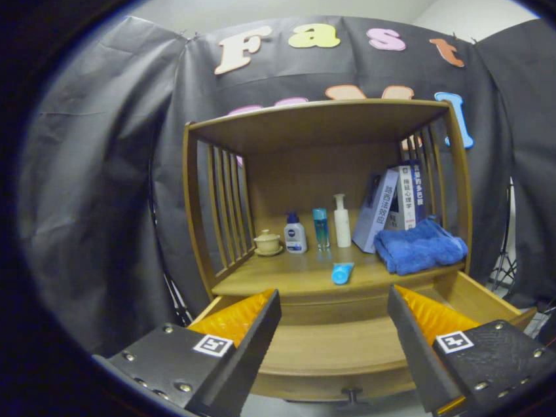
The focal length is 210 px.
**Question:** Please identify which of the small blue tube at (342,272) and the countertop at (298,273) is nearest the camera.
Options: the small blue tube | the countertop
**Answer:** the small blue tube

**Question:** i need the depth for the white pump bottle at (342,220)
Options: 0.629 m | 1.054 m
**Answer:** 0.629 m

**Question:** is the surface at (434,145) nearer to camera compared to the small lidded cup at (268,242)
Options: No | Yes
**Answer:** Yes

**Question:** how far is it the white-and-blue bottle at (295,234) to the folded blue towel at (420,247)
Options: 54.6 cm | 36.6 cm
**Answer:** 36.6 cm

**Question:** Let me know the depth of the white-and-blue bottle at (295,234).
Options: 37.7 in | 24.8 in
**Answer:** 24.8 in

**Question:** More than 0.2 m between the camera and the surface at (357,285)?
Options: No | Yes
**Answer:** Yes

